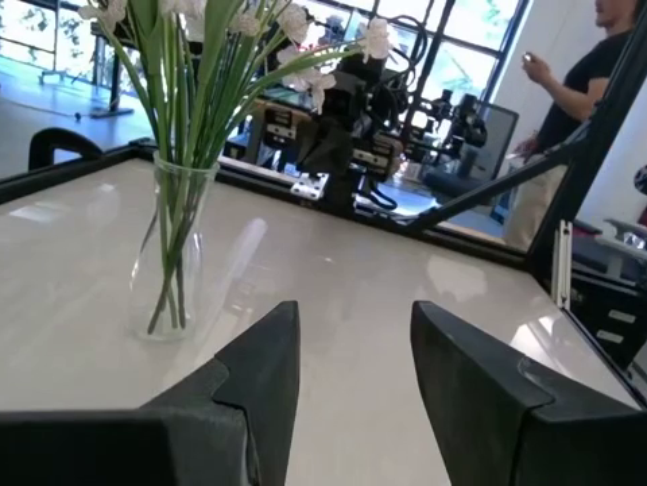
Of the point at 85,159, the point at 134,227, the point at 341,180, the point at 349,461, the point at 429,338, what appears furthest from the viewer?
the point at 341,180

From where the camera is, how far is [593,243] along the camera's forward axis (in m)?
2.236

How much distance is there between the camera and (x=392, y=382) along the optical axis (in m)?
0.374

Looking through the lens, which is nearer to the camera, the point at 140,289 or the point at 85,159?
the point at 140,289

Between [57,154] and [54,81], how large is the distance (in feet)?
15.769

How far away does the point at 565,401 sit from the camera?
60mm

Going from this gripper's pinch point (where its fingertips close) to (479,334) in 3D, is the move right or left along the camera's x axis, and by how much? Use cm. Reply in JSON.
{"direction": "right", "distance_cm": 2.2}

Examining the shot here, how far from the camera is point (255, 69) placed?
292 millimetres

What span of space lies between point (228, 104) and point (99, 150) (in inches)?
17.18

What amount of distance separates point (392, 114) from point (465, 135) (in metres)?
1.435

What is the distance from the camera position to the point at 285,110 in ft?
1.880

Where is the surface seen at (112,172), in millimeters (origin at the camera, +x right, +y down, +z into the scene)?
(-316, -106, 645)

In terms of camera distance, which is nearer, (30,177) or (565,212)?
(30,177)

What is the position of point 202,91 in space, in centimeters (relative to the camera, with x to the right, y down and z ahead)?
(-7.8, -9.8, 28.1)

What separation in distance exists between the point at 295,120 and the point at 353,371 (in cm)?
34.6

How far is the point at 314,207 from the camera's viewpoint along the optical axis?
0.750 m

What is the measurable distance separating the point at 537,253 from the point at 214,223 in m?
0.539

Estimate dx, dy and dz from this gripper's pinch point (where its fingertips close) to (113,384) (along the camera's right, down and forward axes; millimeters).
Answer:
(-146, 72, 171)

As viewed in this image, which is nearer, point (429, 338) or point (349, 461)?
point (429, 338)

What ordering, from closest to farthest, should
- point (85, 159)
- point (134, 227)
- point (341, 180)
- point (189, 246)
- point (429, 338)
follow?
point (429, 338)
point (189, 246)
point (134, 227)
point (85, 159)
point (341, 180)

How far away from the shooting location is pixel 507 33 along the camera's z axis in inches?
158.97

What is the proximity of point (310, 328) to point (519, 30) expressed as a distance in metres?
4.437

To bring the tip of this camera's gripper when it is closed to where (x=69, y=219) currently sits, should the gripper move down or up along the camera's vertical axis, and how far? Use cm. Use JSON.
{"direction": "up", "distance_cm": 4.6}

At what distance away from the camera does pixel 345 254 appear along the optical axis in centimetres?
61.2

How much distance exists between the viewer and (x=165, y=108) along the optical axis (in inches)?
11.20

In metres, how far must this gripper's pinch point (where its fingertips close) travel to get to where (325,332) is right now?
0.314

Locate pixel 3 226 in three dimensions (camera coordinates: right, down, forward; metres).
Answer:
(-0.320, -0.017, 0.425)
